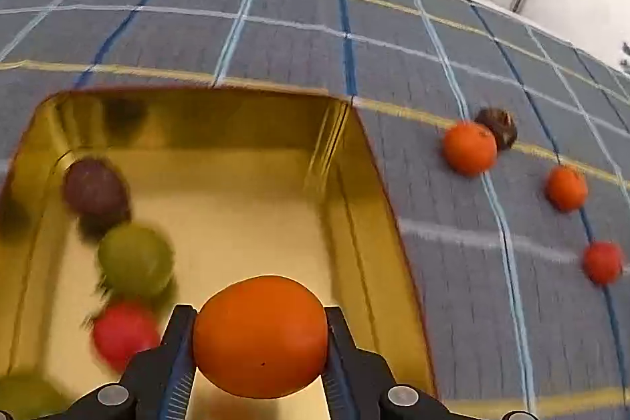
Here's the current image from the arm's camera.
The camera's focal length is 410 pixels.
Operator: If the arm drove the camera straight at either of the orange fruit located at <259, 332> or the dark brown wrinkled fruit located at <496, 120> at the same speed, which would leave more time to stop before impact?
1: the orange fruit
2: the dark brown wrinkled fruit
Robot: 2
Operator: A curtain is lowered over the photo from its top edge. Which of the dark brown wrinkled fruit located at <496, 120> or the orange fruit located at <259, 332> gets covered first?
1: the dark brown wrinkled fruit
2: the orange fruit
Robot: 1
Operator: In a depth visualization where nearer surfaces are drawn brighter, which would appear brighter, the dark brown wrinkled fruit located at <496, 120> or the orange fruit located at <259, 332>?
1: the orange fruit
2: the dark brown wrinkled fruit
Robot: 1
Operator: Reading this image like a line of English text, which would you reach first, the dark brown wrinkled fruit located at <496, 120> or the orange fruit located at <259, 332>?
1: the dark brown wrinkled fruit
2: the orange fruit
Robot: 2
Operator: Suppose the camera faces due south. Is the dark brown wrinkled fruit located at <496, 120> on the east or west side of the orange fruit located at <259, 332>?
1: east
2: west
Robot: 2
